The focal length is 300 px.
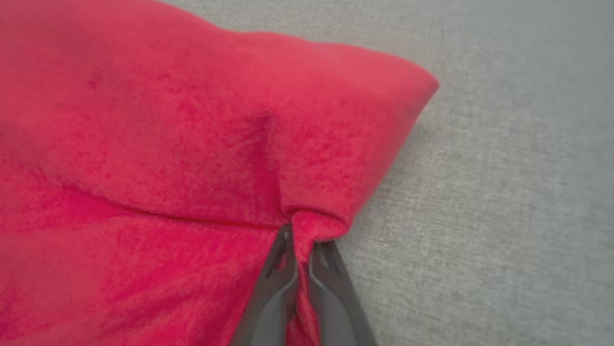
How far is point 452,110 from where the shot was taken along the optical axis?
122mm

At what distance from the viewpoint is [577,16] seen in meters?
0.148

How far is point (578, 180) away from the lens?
9.7 cm

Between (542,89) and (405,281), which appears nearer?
(405,281)

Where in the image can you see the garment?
(92, 161)

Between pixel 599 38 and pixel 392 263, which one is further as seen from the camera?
pixel 599 38

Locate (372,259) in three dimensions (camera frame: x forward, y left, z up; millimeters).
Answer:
(92, -20, -27)

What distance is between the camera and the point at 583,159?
101 mm

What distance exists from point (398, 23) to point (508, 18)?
5.2 centimetres

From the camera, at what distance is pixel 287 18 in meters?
0.188

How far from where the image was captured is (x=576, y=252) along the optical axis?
0.277ft

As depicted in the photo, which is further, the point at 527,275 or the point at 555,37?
the point at 555,37

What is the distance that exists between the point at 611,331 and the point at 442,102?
3.53 inches

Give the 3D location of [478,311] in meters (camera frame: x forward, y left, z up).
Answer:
(0.080, -0.047, -0.038)

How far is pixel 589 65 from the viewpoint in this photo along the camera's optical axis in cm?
12.6

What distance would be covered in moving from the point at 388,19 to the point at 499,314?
0.493 feet

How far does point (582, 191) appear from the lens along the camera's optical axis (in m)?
0.095

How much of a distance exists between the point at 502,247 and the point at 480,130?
0.150 feet
